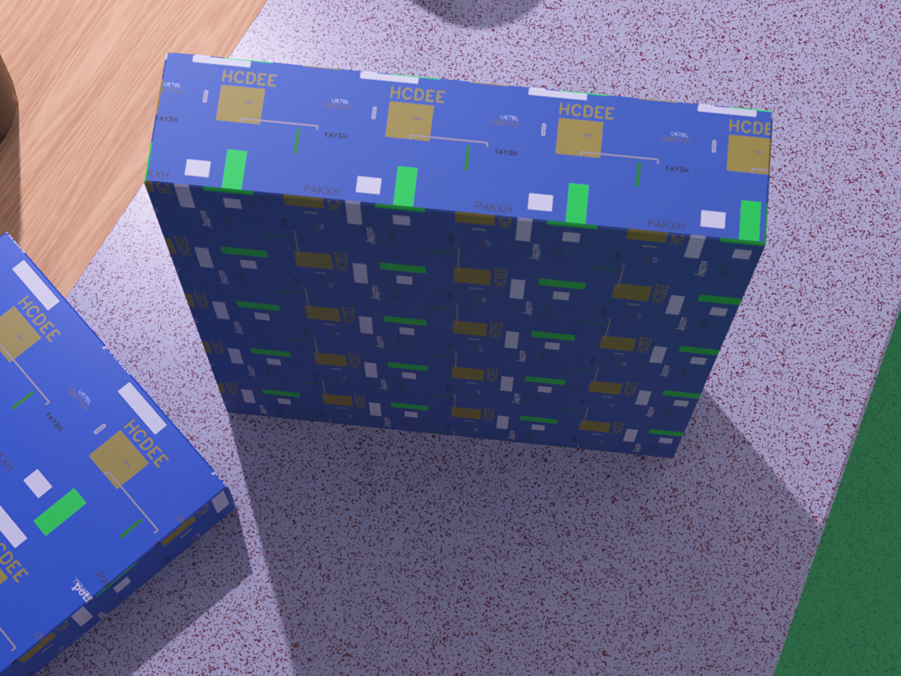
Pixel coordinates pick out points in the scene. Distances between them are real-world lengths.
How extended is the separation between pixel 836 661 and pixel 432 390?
2.577ft

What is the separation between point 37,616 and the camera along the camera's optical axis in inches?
34.57

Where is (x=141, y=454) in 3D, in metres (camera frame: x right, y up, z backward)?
(-0.144, -0.055, -0.903)

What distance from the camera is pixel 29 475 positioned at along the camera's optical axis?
35.41 inches

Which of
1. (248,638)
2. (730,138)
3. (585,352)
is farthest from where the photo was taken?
(248,638)

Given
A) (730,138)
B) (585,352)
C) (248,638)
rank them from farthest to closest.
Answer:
(248,638) → (585,352) → (730,138)

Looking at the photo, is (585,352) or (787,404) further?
(787,404)

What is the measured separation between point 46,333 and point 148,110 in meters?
0.148

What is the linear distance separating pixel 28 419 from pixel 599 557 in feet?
0.918

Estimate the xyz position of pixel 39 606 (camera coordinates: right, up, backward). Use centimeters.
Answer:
(-18.7, -12.2, -87.9)

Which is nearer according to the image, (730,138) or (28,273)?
(730,138)

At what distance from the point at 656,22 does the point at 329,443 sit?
28.7 cm

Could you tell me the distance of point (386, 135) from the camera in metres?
0.689

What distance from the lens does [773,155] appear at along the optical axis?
999mm

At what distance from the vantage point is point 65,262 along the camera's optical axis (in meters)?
0.978

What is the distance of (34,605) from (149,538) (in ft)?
0.194

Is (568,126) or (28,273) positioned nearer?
(568,126)

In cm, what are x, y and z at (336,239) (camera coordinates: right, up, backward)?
(-4.2, 3.6, -71.6)

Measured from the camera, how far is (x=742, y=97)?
1010mm

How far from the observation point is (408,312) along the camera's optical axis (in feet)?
2.571

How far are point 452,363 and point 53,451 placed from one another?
201 millimetres

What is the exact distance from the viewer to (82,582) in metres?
0.883

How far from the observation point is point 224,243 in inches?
28.82
